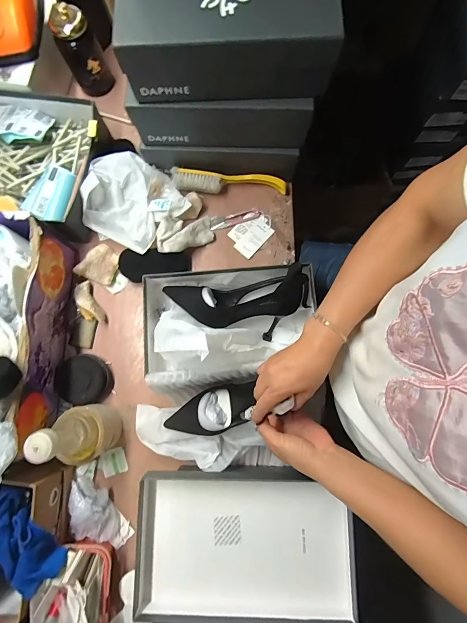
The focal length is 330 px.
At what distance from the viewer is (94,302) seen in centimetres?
64.2

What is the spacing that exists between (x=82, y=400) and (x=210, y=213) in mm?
442

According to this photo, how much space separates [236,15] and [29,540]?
0.778 m

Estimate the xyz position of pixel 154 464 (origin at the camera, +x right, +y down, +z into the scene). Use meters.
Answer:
(-0.148, 0.288, 0.616)

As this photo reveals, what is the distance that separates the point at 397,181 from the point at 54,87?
40.56 inches

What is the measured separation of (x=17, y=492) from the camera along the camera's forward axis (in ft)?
1.645

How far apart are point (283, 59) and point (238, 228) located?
0.963 feet

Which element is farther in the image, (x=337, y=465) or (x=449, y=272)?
(x=337, y=465)

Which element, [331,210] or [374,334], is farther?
[331,210]

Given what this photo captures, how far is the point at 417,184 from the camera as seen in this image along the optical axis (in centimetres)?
36.9

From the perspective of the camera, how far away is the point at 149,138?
58.3cm

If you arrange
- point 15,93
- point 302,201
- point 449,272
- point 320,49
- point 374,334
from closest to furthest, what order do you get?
point 449,272 → point 374,334 → point 320,49 → point 15,93 → point 302,201

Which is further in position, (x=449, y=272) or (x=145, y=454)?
(x=145, y=454)

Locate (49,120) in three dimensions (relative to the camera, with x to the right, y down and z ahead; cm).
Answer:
(-38.3, -39.7, 68.3)

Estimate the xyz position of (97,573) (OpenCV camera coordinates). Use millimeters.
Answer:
(-218, 418, 524)

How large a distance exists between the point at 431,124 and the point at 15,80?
3.073 feet

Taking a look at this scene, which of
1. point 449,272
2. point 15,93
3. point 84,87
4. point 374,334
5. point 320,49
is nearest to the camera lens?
point 449,272

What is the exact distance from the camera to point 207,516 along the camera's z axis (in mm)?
497

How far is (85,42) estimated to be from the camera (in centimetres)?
63.4

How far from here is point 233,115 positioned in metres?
0.525

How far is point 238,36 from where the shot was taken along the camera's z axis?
422 millimetres

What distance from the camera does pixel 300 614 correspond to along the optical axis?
45.6 cm

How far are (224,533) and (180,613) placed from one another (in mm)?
116
